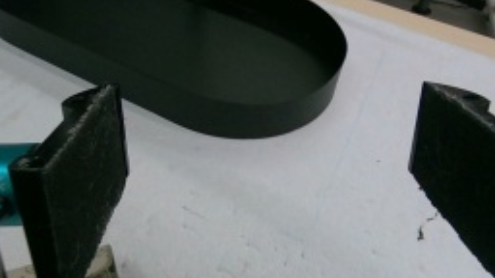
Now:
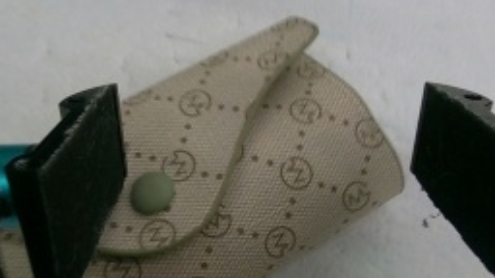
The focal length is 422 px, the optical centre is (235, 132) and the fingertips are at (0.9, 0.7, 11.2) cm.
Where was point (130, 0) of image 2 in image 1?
[168, 177]
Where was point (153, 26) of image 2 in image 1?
[177, 198]
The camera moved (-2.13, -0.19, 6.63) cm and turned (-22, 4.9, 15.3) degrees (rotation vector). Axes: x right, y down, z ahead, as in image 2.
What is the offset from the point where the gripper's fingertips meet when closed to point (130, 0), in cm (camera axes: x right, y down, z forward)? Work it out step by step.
Match in image 1: (168, 177)
Lens distortion: small
Without the rotation = (168, 177) rotated by (22, -4.9, -15.3) degrees = (121, 35)
Disparity in y = 35 - 0 = 35 px
Pixels from centre = 35 - 132 = -97 px
Depth = (focal length * move down - pixels from centre * move ahead) / disparity = (422 * (-0.19) - (-97) * 6.63) / 35 = (-80.18 - (-643.11)) / 35 = 562.93 / 35 = 16.1 cm
Right of the camera = (x - centre x) * depth / focal length = (130 - 235) * 16.1 / 422 = -4.0 cm
Down from the camera = (y - centre y) * depth / focal length = (0 - 132) * 16.1 / 422 = -5.0 cm
Offset = (right, down, depth) - fingertips = (-4.0, -5.0, 16.1) - (0.9, 0.7, 11.2) = (-4.9, -5.7, 4.9) cm
If I closed now, would that point be between the fingertips? no
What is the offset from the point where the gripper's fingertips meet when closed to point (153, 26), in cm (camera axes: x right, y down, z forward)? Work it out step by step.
Match in image 1: (177, 198)
Lens distortion: small
Without the rotation = (177, 198) rotated by (22, -4.9, -15.3) degrees = (137, 54)
Disparity in y = 54 - 26 = 28 px
Pixels from centre = 54 - 132 = -78 px
Depth = (focal length * move down - pixels from centre * move ahead) / disparity = (422 * (-0.19) - (-78) * 6.63) / 28 = (-80.18 - (-517.14)) / 28 = 436.96 / 28 = 15.6 cm
Right of the camera = (x - centre x) * depth / focal length = (153 - 235) * 15.6 / 422 = -3.0 cm
Down from the camera = (y - centre y) * depth / focal length = (26 - 132) * 15.6 / 422 = -3.9 cm
Offset = (right, down, depth) - fingertips = (-3.0, -3.9, 15.6) - (0.9, 0.7, 11.2) = (-3.9, -4.6, 4.4) cm
If I closed now, would that point be between the fingertips? no
